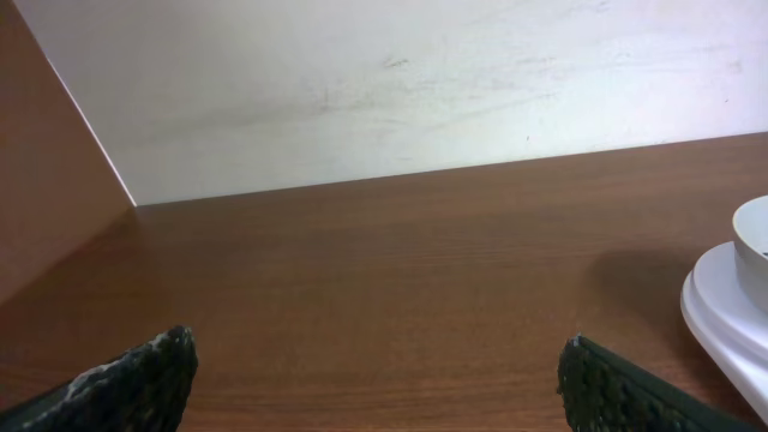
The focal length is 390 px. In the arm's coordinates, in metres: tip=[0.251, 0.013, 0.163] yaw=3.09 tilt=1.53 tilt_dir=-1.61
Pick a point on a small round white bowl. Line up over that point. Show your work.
Small round white bowl: at (750, 216)
Spot straight below the gripper: below the picture
Error right in the picture ≈ 0.232 m
Error up in the picture ≈ 0.160 m
Picture right, in the arm's axes = (cos(yaw), sin(yaw)) = (cos(3.09), sin(3.09)) = (-0.999, 0.052)
Picture up, in the arm's axes = (-sin(yaw), cos(yaw)) = (-0.052, -0.999)
Move = error right * picture right + error up * picture up = 0.232 * (-0.999, 0.052) + 0.160 * (-0.052, -0.999) = (-0.240, -0.148) m
Target = tip + move = (0.251, 0.013) + (-0.240, -0.148) = (0.011, -0.135) m
Length of the move = sqrt((-0.240)^2 + (-0.148)^2) = 0.282 m
Lined up before moving (within 0.02 m)? 0.282 >= 0.02, so no
